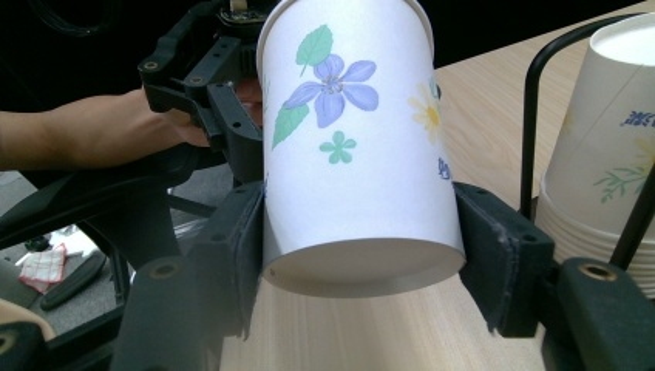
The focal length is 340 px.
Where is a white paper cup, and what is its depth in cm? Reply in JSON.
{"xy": [362, 237], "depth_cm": 6.8}
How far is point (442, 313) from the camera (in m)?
0.208
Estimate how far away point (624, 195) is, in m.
0.141
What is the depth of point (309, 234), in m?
0.071
